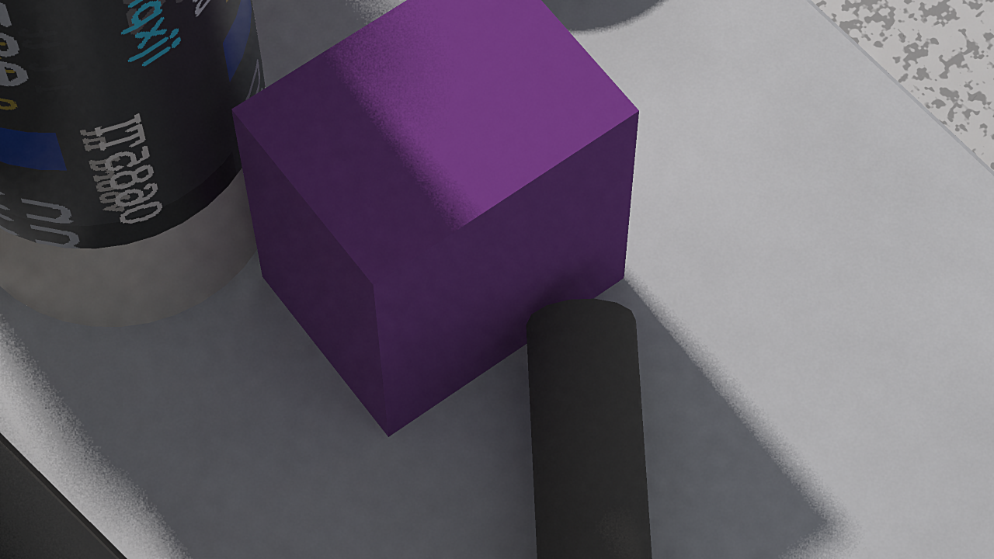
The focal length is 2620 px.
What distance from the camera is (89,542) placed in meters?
0.58

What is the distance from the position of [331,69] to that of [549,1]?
0.371 ft

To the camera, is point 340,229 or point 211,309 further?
point 211,309

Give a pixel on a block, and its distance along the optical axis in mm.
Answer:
[437,192], 538 mm

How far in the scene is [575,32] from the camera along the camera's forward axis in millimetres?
647

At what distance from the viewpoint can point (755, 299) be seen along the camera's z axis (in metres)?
0.61

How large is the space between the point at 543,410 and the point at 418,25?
90 millimetres

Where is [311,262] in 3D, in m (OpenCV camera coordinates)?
(-0.040, -0.004, 0.564)

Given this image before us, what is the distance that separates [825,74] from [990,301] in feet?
0.23

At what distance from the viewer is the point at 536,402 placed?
1.908 ft

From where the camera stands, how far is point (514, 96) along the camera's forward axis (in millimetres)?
548

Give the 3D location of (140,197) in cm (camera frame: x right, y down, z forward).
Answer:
(-7.6, -1.7, 56.0)

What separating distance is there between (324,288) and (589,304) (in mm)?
60

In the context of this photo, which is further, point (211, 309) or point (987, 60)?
point (987, 60)

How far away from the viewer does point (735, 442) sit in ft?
1.96

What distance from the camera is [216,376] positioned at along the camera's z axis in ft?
1.99

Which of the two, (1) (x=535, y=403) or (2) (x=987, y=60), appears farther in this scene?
(2) (x=987, y=60)

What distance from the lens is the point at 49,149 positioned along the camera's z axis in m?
0.54
